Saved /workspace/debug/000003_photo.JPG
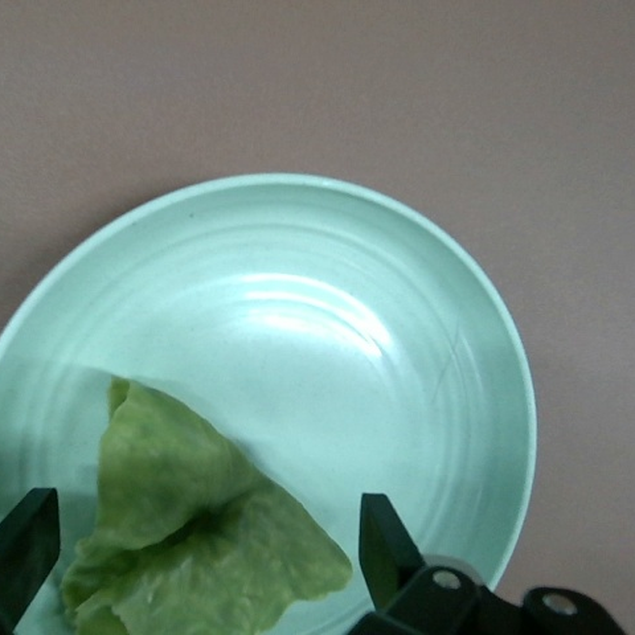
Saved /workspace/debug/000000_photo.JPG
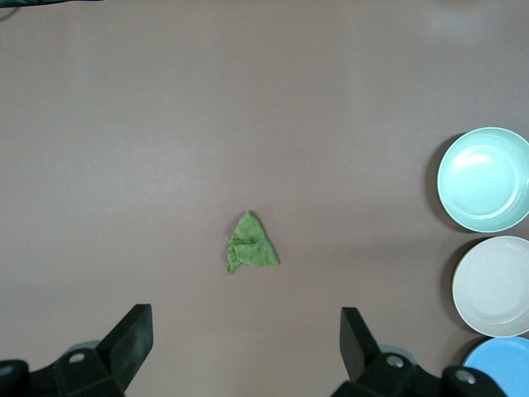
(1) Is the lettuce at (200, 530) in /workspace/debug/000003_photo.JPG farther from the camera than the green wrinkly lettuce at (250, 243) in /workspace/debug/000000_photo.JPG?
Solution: no
